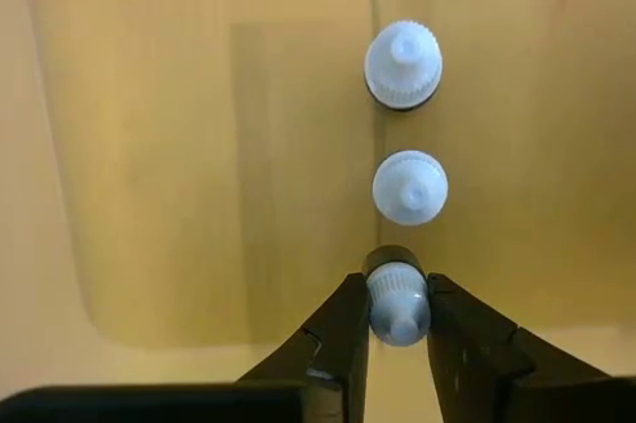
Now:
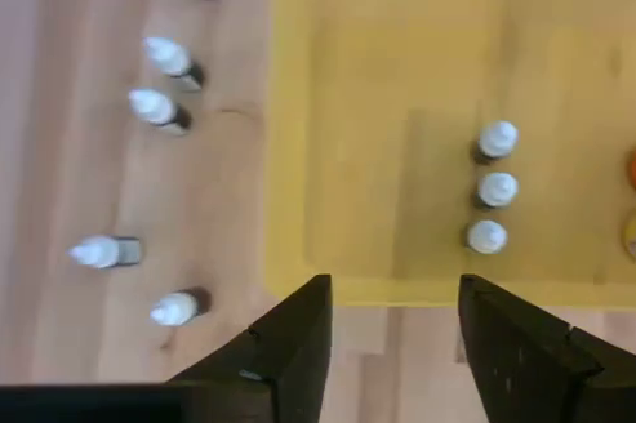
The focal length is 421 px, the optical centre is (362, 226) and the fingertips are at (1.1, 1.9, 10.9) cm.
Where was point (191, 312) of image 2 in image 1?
out of view
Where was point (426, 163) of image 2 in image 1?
[277, 123]
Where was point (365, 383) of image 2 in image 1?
out of view
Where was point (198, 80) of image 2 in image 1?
out of view
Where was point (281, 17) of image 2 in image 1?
out of view
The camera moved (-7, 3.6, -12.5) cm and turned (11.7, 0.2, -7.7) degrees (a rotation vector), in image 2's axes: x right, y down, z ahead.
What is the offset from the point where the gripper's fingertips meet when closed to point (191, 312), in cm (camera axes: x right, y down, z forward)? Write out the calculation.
In image 1: out of view, so can't triangulate
Depth by eye ≈ 23.6 cm
Right of the camera = (x - centre x) * depth / focal length = (191 - 362) * 23.6 / 421 = -9.6 cm
Down from the camera = (y - centre y) * depth / focal length = (312 - 226) * 23.6 / 421 = 4.8 cm
From the fingertips = (right, down, depth) - fingertips = (-9.6, 4.8, 23.6) - (1.1, 1.9, 10.9) = (-10.7, 2.9, 12.7) cm
Would closing now pinch that exact spot? no
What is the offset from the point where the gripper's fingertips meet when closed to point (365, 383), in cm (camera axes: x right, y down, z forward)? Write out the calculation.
In image 1: out of view, so can't triangulate
Depth by eye ≈ 25.8 cm
Right of the camera = (x - centre x) * depth / focal length = (365 - 362) * 25.8 / 421 = 0.2 cm
Down from the camera = (y - centre y) * depth / focal length = (383 - 226) * 25.8 / 421 = 9.6 cm
From the fingertips = (right, down, depth) - fingertips = (0.2, 9.6, 25.8) - (1.1, 1.9, 10.9) = (-0.9, 7.7, 14.9) cm
Would closing now pinch that exact spot? no
